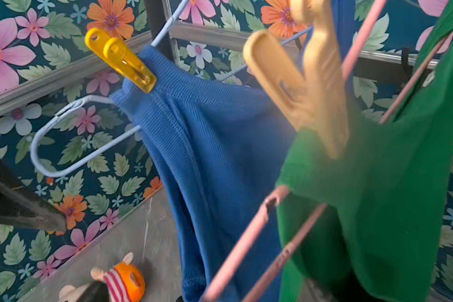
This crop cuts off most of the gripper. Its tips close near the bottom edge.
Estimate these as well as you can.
What's the horizontal offset of the yellow clothespin at 111,48 from the tool tip in this view? Answer in cm.
Answer:
4.9 centimetres to the left, roughly.
Could you estimate how far the yellow clothespin at 111,48 is from the camera? Answer in cm.
Answer:
I'd estimate 17.6 centimetres.
